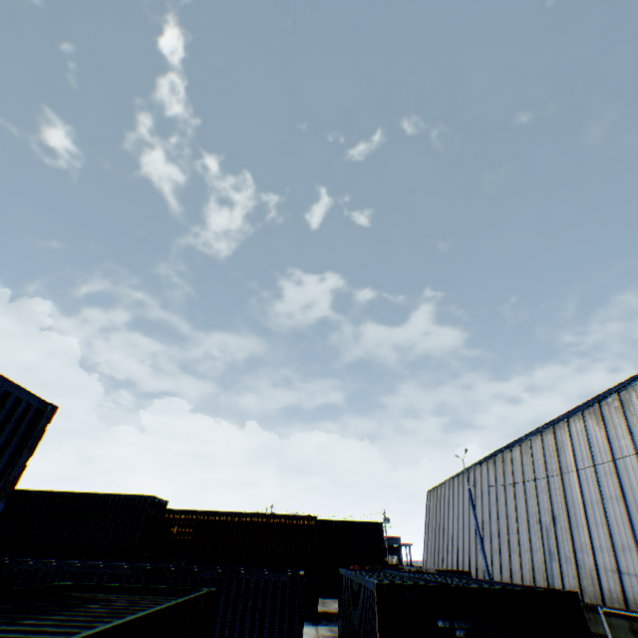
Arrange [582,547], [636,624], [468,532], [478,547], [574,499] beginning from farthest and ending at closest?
[468,532], [478,547], [574,499], [582,547], [636,624]

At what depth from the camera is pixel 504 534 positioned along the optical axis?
2519 cm

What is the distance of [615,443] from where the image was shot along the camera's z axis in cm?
1728

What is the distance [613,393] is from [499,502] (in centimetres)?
1353

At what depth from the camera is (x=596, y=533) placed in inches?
675

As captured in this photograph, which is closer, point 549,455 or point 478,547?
point 549,455

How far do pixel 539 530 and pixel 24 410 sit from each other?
92.7 feet

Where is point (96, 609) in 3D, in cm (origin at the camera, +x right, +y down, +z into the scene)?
(-267, 349, 383)

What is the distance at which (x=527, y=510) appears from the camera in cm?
2314

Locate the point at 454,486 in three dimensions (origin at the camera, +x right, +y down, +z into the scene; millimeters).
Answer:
(15680, 19499, 37031)

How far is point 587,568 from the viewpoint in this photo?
676 inches

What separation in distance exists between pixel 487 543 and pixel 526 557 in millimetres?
5824

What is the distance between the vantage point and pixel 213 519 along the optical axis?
2453 centimetres

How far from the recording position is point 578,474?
63.3 feet

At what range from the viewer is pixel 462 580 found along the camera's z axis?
1255cm

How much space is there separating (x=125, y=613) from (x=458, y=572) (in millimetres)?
27731

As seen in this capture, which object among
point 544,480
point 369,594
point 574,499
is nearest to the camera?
point 369,594

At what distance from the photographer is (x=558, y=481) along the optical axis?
2078cm

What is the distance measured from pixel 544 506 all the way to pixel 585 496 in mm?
3935

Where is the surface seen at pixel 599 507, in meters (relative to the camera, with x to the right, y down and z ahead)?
(15.24, 10.26, 17.33)

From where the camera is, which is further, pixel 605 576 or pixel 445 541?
pixel 445 541

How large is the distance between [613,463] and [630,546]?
378 centimetres
